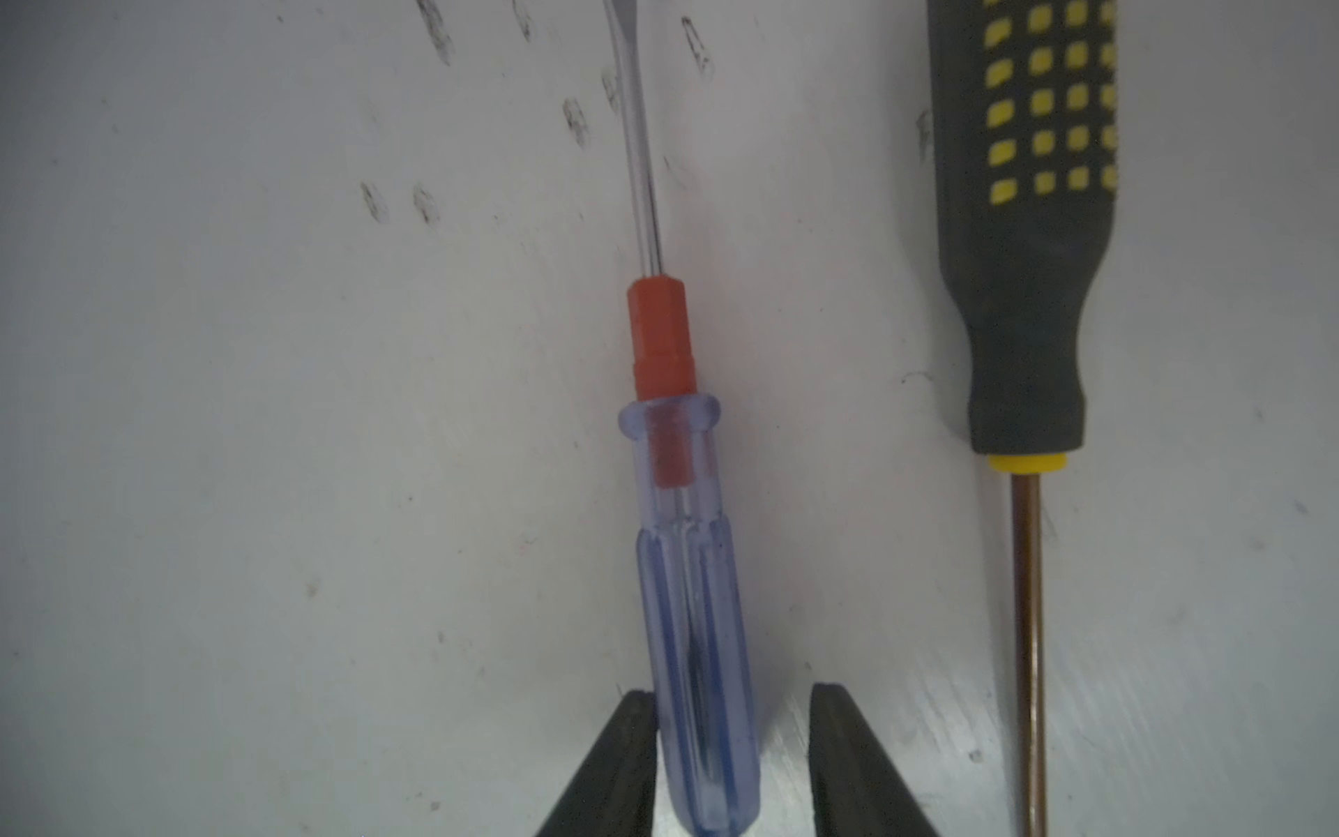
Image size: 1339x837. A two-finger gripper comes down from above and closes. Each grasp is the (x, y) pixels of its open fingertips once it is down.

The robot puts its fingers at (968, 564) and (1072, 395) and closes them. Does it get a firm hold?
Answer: No

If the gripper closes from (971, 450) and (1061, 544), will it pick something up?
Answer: No

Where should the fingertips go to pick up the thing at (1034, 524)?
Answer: [[954, 530], [1082, 520]]

